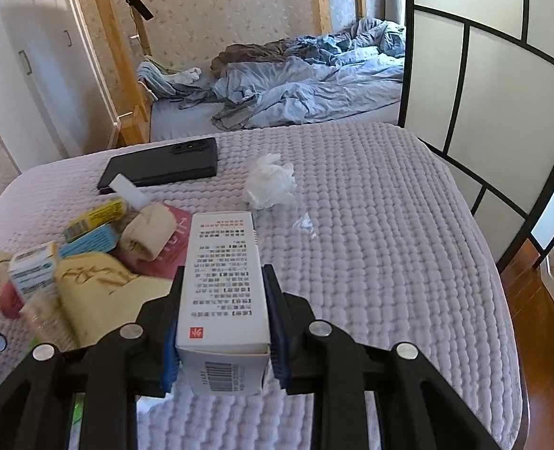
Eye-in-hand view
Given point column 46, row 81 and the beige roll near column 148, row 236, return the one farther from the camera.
point column 46, row 81
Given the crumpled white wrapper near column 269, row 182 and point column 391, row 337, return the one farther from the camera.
the crumpled white wrapper near column 269, row 182
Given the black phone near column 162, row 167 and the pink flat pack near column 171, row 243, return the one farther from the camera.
the black phone
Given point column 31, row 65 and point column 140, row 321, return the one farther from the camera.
point column 31, row 65
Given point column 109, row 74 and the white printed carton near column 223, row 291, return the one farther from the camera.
point column 109, row 74
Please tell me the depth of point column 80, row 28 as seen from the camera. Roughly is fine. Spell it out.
sixty-two inches
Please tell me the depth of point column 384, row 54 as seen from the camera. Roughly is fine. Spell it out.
sixty-seven inches
